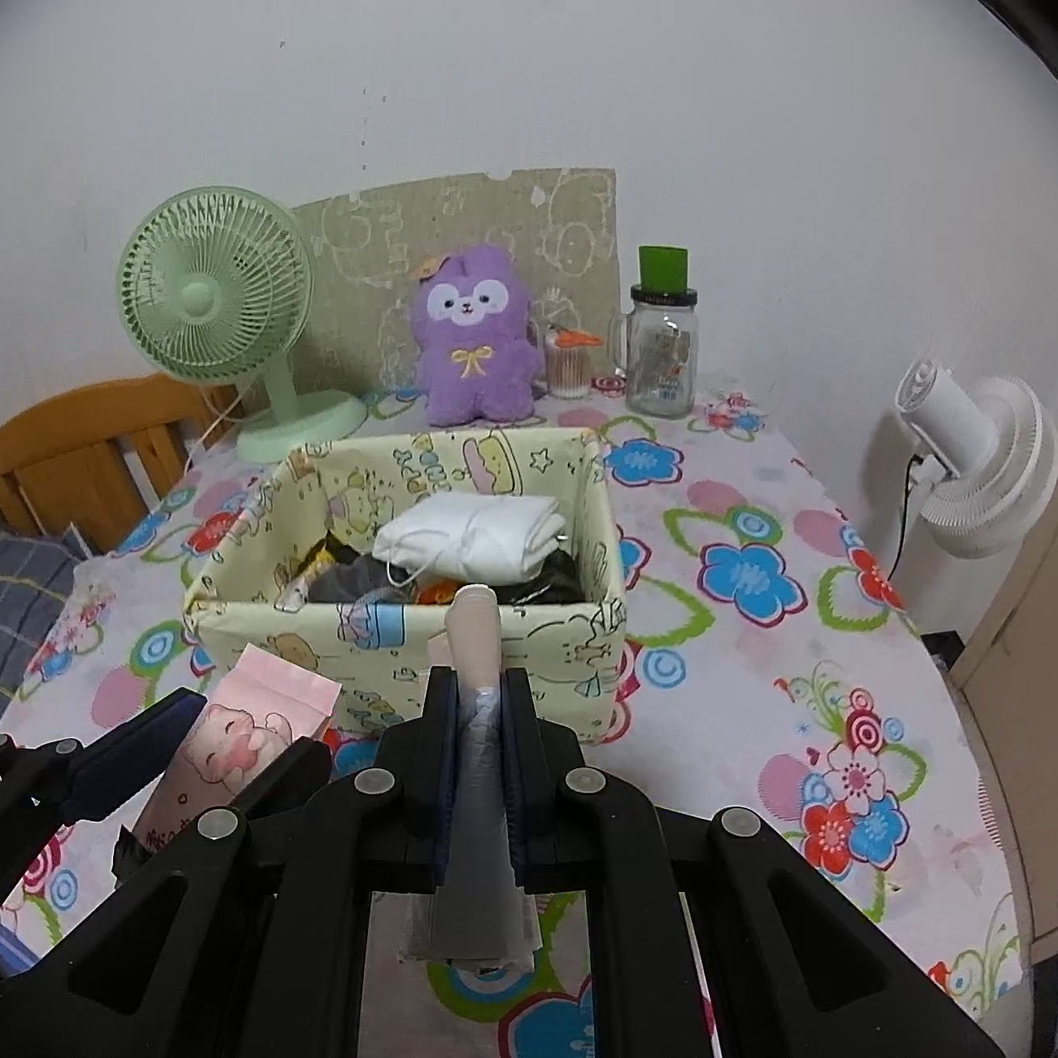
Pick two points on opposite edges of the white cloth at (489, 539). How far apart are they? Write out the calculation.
Actual size ≈ 9.2 cm
Edges: (378, 534), (556, 542)
Size in pixels = sqrt((556 - 378)^2 + (542 - 534)^2) = 178 px
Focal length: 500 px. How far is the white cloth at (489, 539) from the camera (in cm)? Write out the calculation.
Distance from the camera = focal length * actual size / size in pixels = 500 * 9.2 / 178 = 25.8 cm
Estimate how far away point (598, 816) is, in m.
0.07
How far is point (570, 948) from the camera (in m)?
0.16
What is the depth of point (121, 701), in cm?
28.2
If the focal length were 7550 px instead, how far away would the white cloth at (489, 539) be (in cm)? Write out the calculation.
Distance from the camera = focal length * actual size / size in pixels = 7550 * 9.2 / 178 = 390.2 cm
